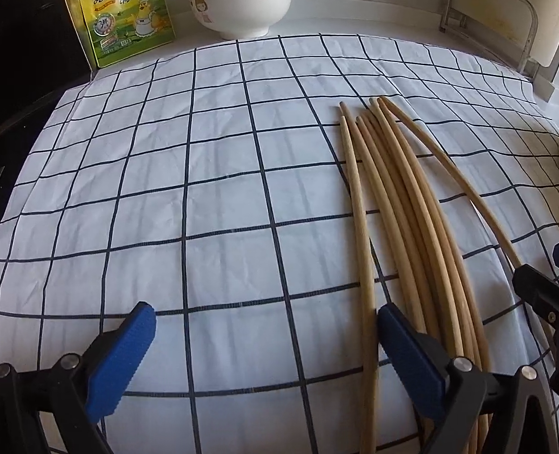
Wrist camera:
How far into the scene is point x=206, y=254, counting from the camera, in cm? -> Roughly 13.2cm from the viewpoint.
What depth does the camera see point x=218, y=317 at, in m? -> I'd say 0.115m.
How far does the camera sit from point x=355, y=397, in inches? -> Estimated at 3.8in.
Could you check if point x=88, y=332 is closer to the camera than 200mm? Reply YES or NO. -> YES
